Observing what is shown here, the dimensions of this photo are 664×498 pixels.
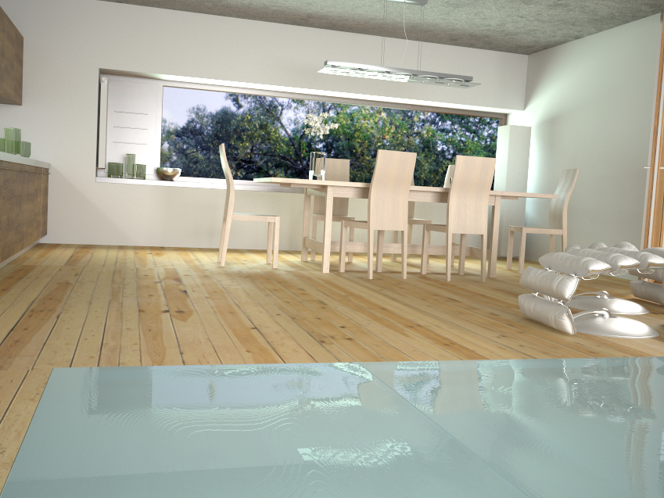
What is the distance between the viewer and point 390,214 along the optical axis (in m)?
5.53

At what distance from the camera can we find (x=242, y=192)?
7500 mm

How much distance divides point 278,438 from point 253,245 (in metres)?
5.82

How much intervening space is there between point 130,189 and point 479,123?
432cm

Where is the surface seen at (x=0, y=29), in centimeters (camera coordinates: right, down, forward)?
(-267, -177, 560)

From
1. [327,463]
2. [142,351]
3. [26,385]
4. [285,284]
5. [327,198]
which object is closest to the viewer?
[327,463]

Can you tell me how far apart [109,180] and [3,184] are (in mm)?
2618

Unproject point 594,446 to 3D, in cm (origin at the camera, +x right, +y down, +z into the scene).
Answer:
(72, 54, 190)

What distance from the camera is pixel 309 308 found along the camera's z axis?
12.9 feet

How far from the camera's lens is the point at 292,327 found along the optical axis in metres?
3.35

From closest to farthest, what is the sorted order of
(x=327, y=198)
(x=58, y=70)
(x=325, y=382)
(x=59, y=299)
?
(x=325, y=382), (x=59, y=299), (x=327, y=198), (x=58, y=70)

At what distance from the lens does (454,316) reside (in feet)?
12.9

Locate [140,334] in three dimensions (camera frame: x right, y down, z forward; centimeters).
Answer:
(-83, 37, 301)

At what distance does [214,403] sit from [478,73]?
688cm

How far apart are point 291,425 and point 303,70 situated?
20.1 ft

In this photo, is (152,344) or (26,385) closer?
(26,385)

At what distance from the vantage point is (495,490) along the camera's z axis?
157 centimetres

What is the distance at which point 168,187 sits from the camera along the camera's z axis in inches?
287

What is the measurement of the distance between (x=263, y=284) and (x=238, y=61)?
345 cm

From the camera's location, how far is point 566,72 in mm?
7553

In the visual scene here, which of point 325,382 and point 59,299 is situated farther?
point 59,299

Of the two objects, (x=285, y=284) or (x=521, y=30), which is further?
(x=521, y=30)

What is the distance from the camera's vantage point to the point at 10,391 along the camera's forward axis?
6.95 feet
